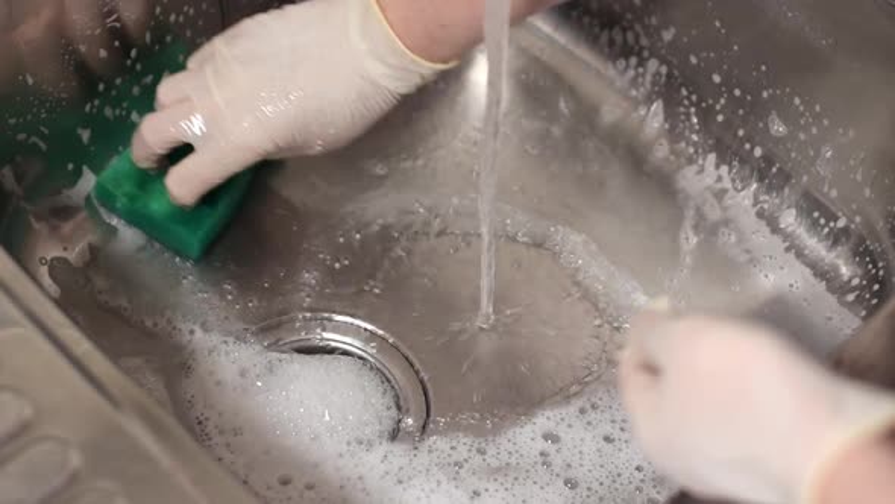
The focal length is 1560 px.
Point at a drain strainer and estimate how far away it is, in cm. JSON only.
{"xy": [357, 348], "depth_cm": 88.9}
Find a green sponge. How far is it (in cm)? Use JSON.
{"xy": [163, 211], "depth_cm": 86.3}
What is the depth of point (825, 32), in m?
0.87
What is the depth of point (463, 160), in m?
0.96
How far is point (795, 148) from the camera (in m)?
0.92
